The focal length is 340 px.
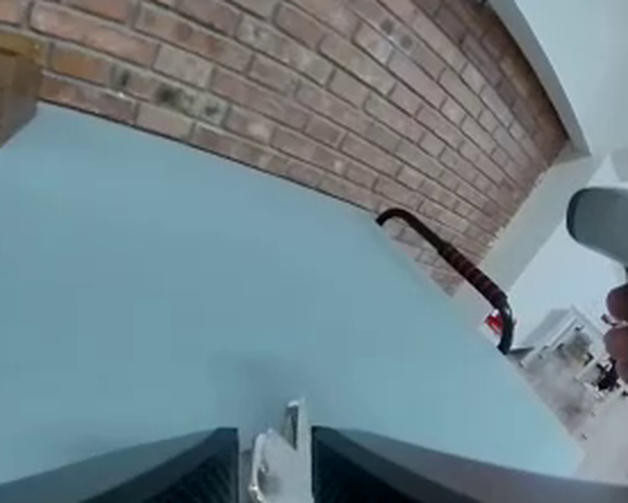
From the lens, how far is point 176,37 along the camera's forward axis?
0.540m

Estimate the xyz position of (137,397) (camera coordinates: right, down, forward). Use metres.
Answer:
(-0.115, 0.097, 0.198)

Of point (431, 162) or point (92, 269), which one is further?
point (431, 162)

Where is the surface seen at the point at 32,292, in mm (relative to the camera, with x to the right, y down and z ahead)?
(-211, 30, 210)

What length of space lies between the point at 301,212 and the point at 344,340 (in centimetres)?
35.2

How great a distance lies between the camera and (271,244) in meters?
0.498

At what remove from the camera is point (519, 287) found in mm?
1507

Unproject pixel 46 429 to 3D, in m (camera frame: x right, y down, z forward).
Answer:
(-0.148, 0.100, 0.146)

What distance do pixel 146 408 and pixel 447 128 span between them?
1040 mm

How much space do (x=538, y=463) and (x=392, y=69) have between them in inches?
32.92

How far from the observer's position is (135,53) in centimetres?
52.3

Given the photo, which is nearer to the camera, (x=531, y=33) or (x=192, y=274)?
(x=192, y=274)

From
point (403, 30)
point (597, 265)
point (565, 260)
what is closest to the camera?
point (403, 30)

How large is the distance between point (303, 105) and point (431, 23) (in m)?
0.391

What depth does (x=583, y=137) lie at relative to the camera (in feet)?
3.718

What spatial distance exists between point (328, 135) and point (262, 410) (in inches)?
27.71

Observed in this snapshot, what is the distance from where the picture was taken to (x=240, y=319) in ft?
1.055

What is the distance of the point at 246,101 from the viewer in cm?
67.6

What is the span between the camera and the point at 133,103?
0.571m

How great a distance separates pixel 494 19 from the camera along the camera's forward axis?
31.97 inches

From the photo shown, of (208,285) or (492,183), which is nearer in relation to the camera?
(208,285)

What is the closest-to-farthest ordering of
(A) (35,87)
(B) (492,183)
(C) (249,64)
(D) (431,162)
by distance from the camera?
1. (A) (35,87)
2. (C) (249,64)
3. (D) (431,162)
4. (B) (492,183)

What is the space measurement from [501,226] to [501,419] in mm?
1245
